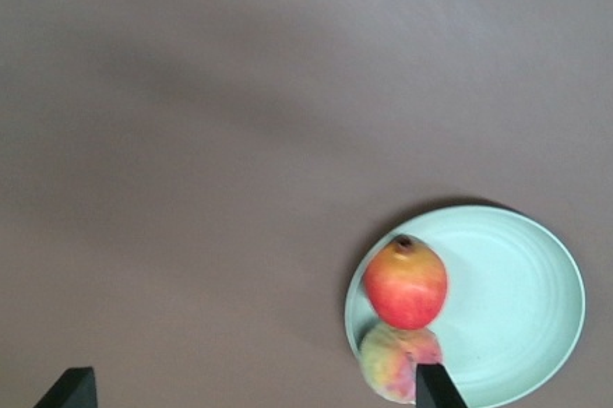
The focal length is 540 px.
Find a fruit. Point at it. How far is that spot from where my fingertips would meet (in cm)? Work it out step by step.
Where the fingertips would meet: at (256, 375), depth ≈ 16.4 cm
Fruit: at (405, 277), depth ≈ 46.4 cm
Ahead = object depth - fingertip depth = 46.4 - 16.4 = 30.0 cm
Right of the fingertips ≈ 10.8 cm
Down from the fingertips ≈ 2.5 cm
Straight-line distance = sqrt(ahead^2 + right^2 + down^2) = sqrt(30.0^2 + 10.8^2 + 2.5^2) = 32.0 cm
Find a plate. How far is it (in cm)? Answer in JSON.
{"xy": [507, 326], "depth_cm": 53.3}
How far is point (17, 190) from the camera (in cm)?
53.2
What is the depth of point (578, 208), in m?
0.495
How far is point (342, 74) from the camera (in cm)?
47.4
